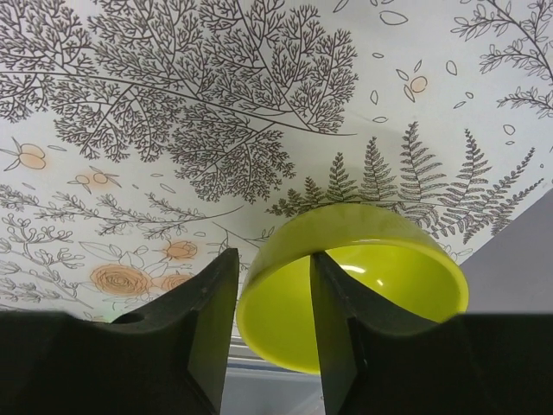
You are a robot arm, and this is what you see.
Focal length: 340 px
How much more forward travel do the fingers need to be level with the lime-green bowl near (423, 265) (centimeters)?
1.4cm
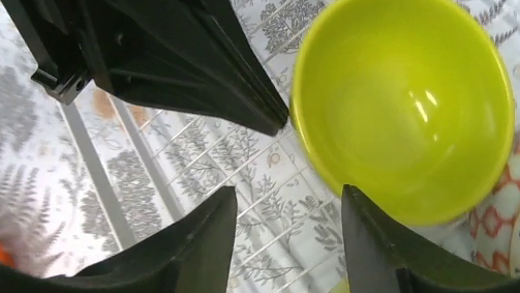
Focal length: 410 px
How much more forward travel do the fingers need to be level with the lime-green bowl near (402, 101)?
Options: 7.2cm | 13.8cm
7.2cm
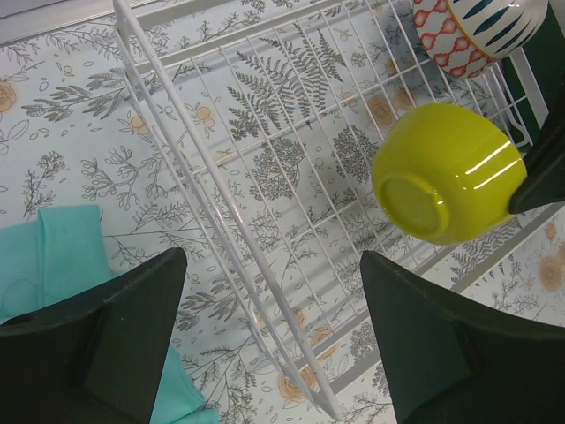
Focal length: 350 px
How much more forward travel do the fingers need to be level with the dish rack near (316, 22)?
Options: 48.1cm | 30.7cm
30.7cm
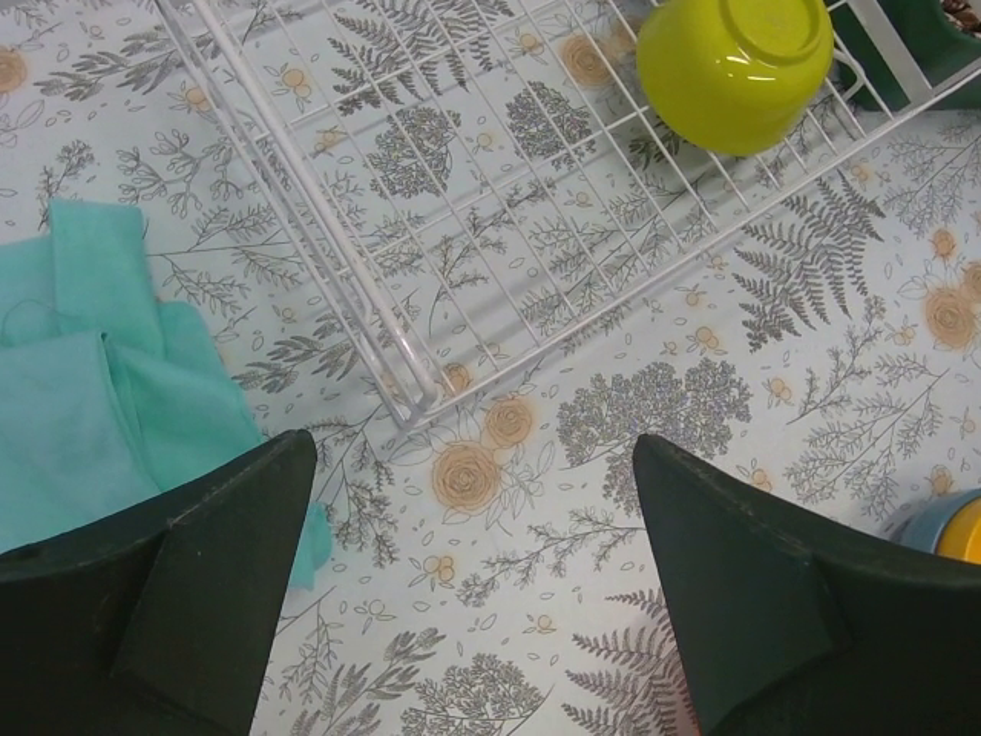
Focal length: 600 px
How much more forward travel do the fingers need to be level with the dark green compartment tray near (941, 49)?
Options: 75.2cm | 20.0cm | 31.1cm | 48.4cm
31.1cm
